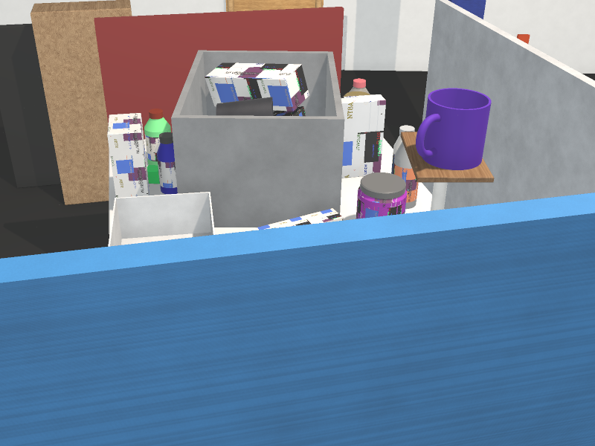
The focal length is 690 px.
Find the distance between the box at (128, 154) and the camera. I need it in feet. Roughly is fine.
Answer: 4 feet or so.
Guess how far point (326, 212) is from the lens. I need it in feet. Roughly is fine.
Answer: Close to 4 feet.
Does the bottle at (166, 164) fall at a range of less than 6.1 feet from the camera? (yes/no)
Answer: Yes.
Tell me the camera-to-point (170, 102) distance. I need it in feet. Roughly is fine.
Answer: It's about 6 feet away.
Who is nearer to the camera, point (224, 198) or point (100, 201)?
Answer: point (224, 198)
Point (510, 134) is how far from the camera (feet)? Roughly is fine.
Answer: Approximately 5 feet.
